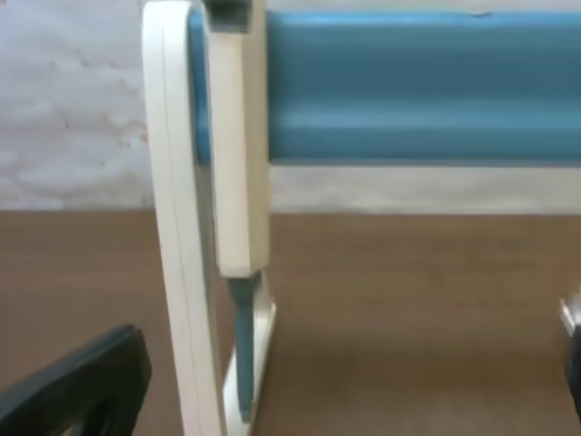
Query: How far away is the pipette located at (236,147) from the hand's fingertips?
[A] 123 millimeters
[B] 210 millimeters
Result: A
